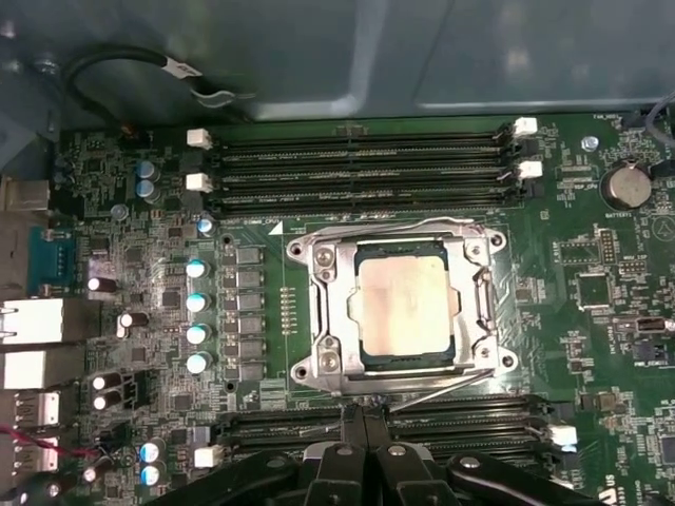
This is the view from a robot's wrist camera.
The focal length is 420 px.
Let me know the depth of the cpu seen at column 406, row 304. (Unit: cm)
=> Around 18.7 centimeters.
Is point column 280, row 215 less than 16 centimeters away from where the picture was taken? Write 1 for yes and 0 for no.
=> 0
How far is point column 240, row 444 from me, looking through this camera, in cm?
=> Close to 18.1 centimeters.
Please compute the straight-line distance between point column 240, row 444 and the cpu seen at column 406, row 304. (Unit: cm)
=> Just about 9.5 centimeters.
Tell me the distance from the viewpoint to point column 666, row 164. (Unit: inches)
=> The depth is 7.8 inches.
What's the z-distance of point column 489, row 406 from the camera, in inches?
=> I'd say 7.4 inches.
